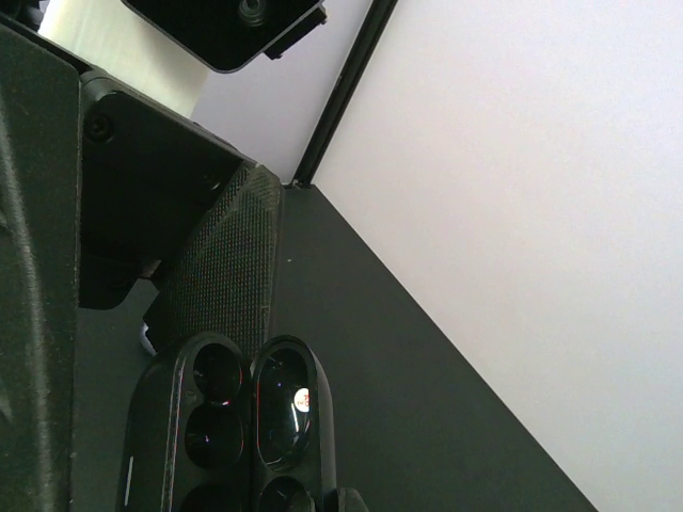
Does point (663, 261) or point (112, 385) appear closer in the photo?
point (112, 385)

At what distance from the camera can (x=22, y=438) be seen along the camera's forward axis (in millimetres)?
63

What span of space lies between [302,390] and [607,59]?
656 millimetres

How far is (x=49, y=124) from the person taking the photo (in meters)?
0.083

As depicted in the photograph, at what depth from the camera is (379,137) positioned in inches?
33.83

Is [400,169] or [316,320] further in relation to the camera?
[400,169]

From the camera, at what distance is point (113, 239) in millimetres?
129

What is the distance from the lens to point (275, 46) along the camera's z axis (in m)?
0.137

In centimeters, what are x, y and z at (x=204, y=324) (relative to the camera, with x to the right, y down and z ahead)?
(-4.0, 2.0, 13.1)

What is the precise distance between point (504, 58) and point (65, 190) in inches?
28.41

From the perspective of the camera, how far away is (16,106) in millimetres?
79

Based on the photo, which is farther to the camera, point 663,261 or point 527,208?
point 527,208

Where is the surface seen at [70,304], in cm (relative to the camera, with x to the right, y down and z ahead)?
(-4.4, 0.8, 7.2)

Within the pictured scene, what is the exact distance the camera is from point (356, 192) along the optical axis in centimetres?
91.4

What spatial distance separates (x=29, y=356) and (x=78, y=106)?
0.052 m

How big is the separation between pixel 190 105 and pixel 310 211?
74.8cm

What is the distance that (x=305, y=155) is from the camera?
982mm

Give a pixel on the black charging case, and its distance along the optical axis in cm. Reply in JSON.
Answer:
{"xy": [241, 427], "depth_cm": 10.4}
